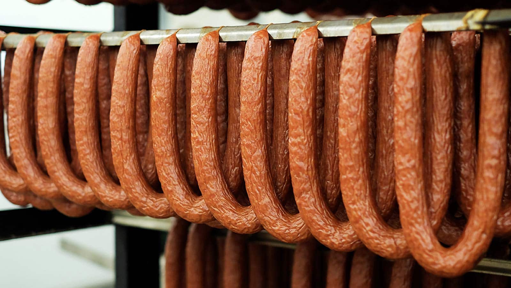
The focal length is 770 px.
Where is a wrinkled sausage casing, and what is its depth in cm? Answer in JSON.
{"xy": [486, 156], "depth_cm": 85.2}
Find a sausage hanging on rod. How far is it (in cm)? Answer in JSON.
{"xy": [435, 146], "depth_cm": 89.1}
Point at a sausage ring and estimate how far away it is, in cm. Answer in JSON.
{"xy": [308, 149], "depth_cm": 92.7}
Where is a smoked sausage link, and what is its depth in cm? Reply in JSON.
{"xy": [259, 146], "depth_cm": 96.1}
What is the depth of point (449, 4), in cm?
131.9
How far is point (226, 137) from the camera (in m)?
1.06
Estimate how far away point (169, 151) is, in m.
1.03
